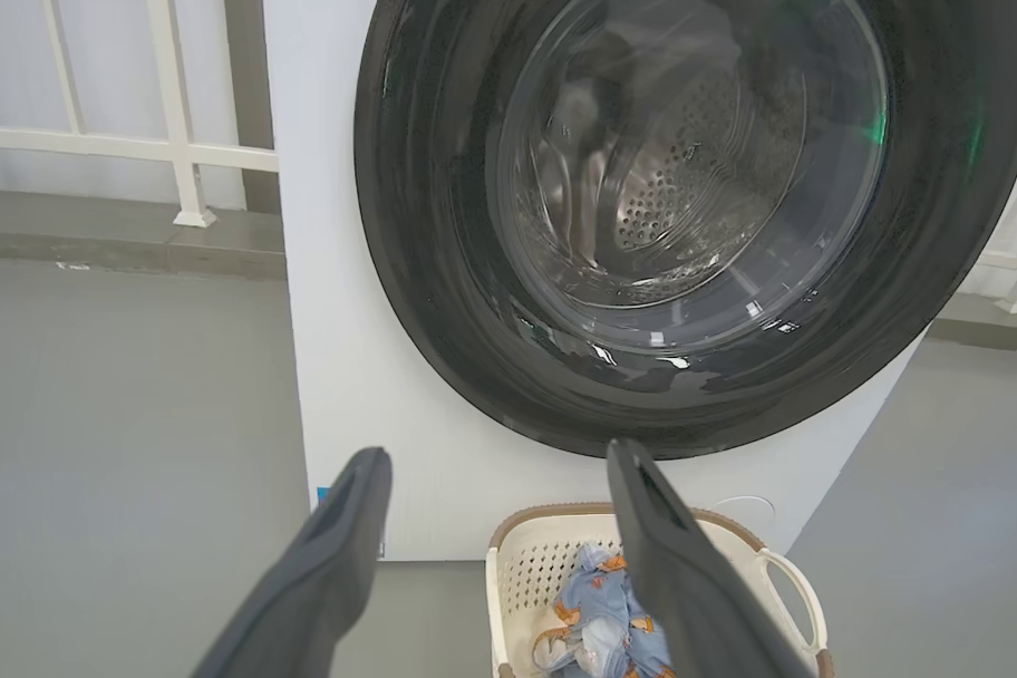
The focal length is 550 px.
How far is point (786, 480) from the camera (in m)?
0.61
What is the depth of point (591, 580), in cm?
54.0
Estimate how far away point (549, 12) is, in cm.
34.1
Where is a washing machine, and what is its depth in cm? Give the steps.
Pixel: (647, 180)
Opposite edges: (288, 265), (970, 265)
Size in the image = 970 - 288 = 682 px
Real size: about 52.3 cm
Distance = focal length * real size / size in the image = 550 * 52.3 / 682 = 42.2 cm
